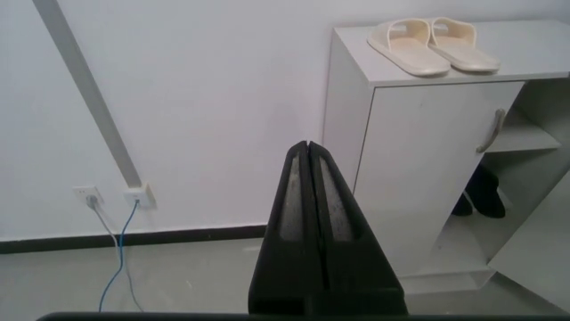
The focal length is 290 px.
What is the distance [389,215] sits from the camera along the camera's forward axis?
708 millimetres

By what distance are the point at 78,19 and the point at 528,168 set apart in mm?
1181

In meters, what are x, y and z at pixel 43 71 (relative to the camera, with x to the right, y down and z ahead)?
(-0.583, -0.226, 0.701)

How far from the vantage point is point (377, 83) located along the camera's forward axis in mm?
469

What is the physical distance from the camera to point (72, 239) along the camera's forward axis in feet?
3.517

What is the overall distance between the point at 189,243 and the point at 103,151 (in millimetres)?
484

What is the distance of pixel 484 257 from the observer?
94.6 centimetres

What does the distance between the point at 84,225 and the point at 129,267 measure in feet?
0.737

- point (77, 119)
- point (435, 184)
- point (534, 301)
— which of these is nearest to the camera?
point (435, 184)

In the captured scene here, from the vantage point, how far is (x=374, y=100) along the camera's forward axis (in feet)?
1.597

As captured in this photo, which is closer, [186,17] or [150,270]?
[186,17]

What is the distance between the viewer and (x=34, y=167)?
0.870m

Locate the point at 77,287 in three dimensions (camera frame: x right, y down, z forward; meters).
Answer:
(-0.728, 0.439, 1.024)

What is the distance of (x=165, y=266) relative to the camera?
3.552 ft

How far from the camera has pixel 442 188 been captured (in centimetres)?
66.1

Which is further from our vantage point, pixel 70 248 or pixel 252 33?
pixel 70 248

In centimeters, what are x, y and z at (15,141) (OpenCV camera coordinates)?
(-75.3, -6.5, 81.2)

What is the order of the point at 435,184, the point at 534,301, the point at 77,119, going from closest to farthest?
1. the point at 435,184
2. the point at 77,119
3. the point at 534,301

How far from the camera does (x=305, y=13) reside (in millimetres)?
683

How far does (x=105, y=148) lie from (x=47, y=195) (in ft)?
1.008

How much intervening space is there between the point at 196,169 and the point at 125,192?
240 millimetres

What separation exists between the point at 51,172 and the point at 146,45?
533 mm

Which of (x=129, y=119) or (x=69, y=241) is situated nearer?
(x=129, y=119)
